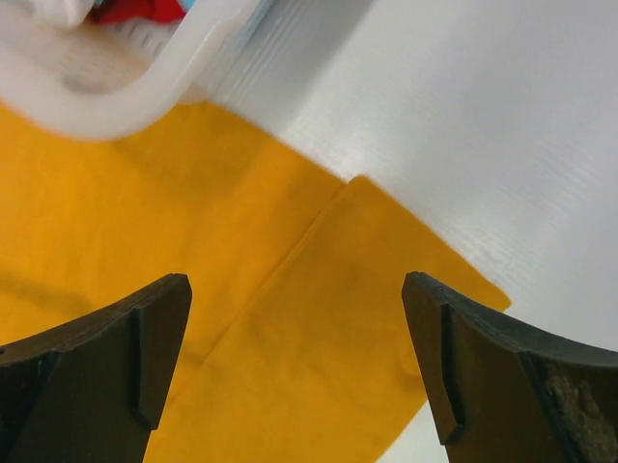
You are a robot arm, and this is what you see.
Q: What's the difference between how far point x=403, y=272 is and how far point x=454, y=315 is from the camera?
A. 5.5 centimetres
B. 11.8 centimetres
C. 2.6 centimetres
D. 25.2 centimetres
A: B
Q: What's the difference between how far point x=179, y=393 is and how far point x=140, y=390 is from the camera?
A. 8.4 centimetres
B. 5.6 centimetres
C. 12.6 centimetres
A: C
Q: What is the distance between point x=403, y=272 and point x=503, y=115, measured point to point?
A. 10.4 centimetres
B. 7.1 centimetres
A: A
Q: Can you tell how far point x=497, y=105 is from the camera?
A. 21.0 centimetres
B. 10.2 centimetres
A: A
